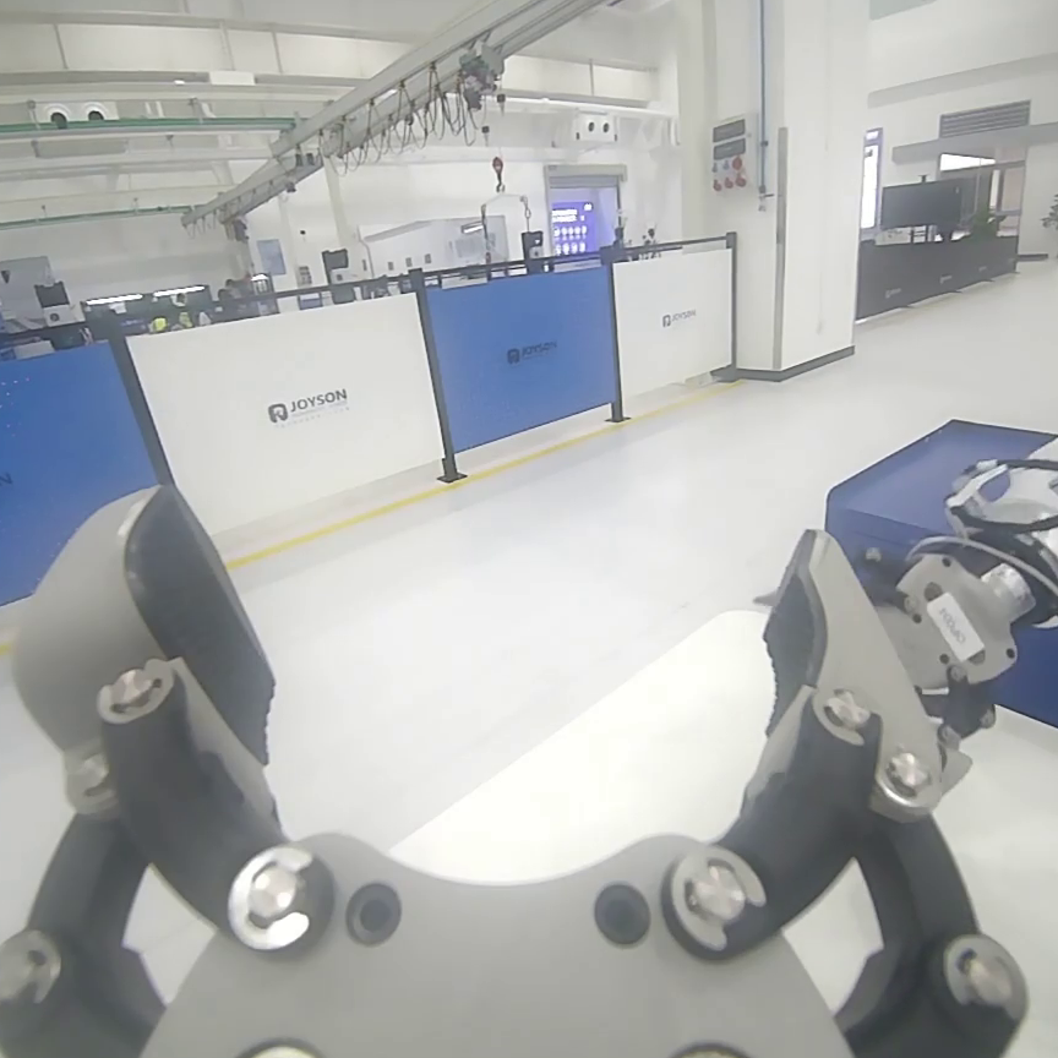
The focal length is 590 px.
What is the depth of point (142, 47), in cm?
446.9
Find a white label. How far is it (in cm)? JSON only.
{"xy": [947, 614], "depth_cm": 33.1}
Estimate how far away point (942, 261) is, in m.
5.891
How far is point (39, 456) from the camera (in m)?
2.382
